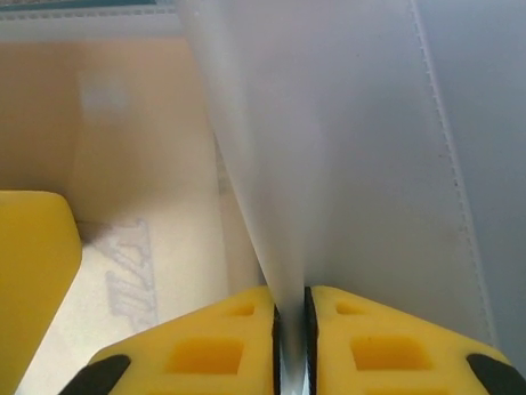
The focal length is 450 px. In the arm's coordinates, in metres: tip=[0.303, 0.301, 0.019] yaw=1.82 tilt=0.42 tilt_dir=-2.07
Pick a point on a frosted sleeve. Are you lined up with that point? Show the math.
Frosted sleeve: at (326, 96)
Spot straight below the gripper: (298, 305)
Offset right in the picture ≈ 0.006 m
Offset up in the picture ≈ 0.045 m
Picture right, in the arm's axes = (cos(yaw), sin(yaw)) = (cos(1.82), sin(1.82)) = (-0.247, 0.969)
Picture up, in the arm's axes = (-sin(yaw), cos(yaw)) = (-0.969, -0.247)
Move = offset right × picture right + offset up × picture up = 0.006 × (-0.247, 0.969) + 0.045 × (-0.969, -0.247) = (-0.045, -0.005) m
New position = tip + move = (0.303, 0.301) + (-0.045, -0.005) = (0.258, 0.296) m
Distance to move = √((-0.045)² + (-0.005)²) = 0.045 m
Lined up (within 0.02 m)? 0.045 ≥ 0.02, so no
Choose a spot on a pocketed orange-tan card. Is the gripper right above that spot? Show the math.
Pocketed orange-tan card: at (65, 143)
Spot straight below the gripper: (298, 305)
Offset right in the picture ≈ -0.053 m
Offset up in the picture ≈ 0.033 m
Picture right, in the arm's axes = (cos(yaw), sin(yaw)) = (cos(1.82), sin(1.82)) = (-0.247, 0.969)
Picture up, in the arm's axes = (-sin(yaw), cos(yaw)) = (-0.969, -0.247)
Move = offset right × picture right + offset up × picture up = -0.053 × (-0.247, 0.969) + 0.033 × (-0.969, -0.247) = (-0.019, -0.060) m
New position = tip + move = (0.303, 0.301) + (-0.019, -0.060) = (0.284, 0.241) m
Distance to move = √((-0.019)² + (-0.060)²) = 0.063 m
Lined up (within 0.02 m)? 0.063 ≥ 0.02, so no
